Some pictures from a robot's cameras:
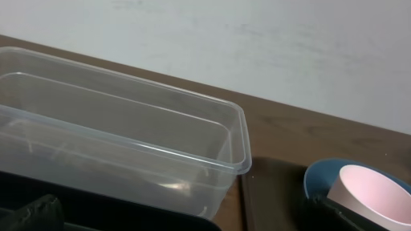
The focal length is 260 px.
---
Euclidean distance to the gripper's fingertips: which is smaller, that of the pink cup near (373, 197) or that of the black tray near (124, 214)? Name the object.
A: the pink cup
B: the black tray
B
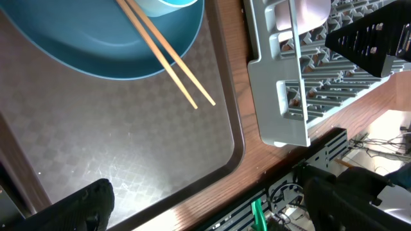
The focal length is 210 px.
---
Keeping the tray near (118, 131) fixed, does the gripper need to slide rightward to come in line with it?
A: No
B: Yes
A
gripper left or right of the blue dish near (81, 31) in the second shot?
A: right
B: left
A
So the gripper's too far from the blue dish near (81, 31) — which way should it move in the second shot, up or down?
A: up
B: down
A
